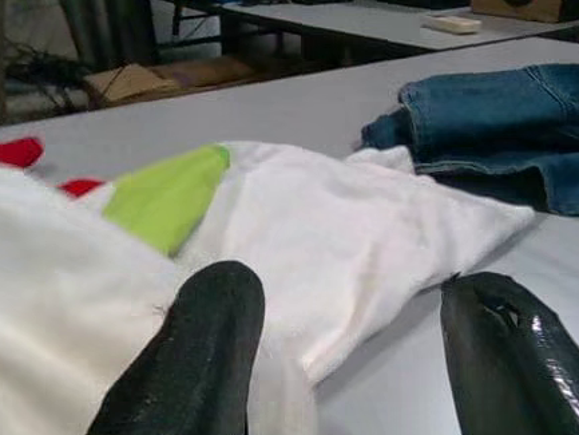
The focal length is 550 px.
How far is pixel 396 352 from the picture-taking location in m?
0.243

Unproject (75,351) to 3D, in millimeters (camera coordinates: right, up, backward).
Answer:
(-53, -33, -133)

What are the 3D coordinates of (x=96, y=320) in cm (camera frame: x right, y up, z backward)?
(-5.0, -2.7, -14.0)

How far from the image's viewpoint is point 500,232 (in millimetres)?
324

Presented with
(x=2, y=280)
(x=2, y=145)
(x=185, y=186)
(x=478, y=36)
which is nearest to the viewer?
(x=2, y=280)

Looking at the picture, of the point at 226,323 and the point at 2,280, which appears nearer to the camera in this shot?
the point at 226,323

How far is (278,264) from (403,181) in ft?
0.385

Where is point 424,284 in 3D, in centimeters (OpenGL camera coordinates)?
(6.9, -3.5, -27.5)

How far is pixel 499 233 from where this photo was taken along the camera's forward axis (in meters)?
0.323

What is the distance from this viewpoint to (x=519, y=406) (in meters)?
0.067

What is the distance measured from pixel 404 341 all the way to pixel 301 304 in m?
0.052

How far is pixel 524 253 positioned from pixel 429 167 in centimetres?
10.5

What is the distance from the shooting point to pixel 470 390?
8.5 cm

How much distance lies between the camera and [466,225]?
1.048ft

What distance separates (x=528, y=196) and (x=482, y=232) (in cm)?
7.4

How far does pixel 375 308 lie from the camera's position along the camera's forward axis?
0.252 meters

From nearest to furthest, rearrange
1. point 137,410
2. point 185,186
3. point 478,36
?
point 137,410, point 185,186, point 478,36

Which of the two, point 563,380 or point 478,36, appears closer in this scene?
point 563,380

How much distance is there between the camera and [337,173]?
36.1cm

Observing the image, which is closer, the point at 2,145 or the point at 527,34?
the point at 2,145

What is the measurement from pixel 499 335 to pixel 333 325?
0.569ft

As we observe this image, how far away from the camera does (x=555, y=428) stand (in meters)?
0.060

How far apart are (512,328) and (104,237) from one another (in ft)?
0.416
